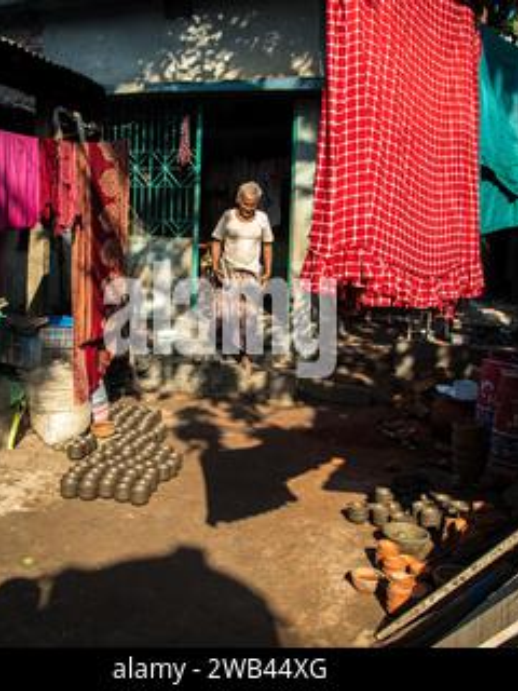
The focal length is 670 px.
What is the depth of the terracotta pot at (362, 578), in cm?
413.3
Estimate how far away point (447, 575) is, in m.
3.94
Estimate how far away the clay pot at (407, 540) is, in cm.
451.6
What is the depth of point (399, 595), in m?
3.84
